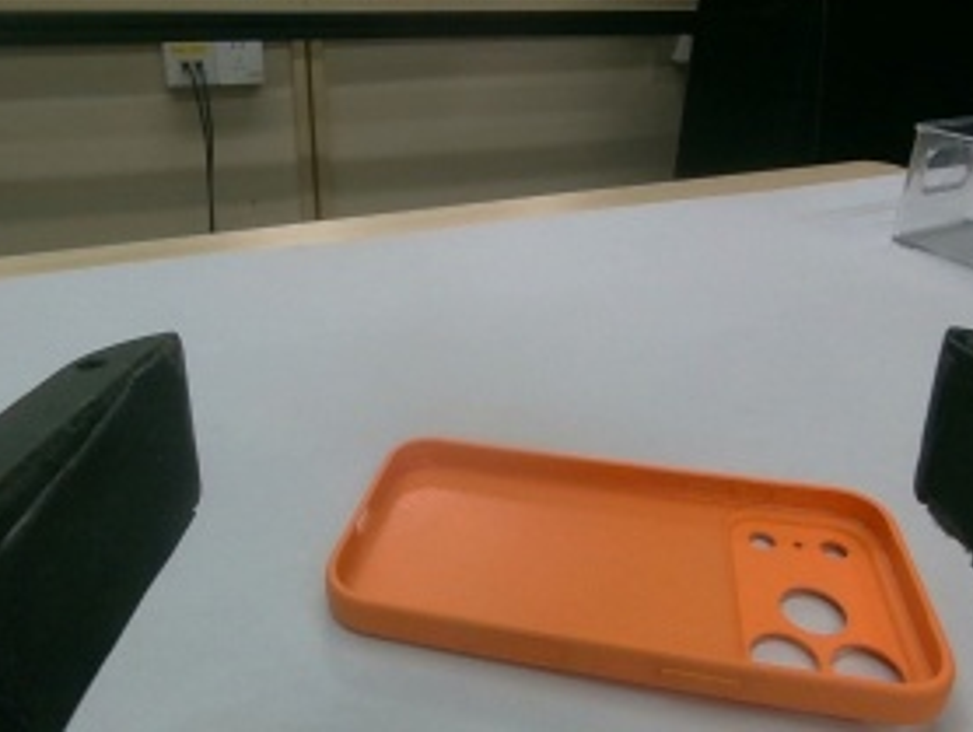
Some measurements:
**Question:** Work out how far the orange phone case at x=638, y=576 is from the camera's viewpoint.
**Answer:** 21.6 centimetres

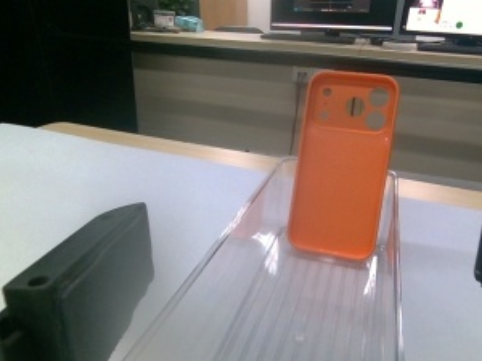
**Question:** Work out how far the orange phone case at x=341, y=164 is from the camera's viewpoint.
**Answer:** 29.6 centimetres

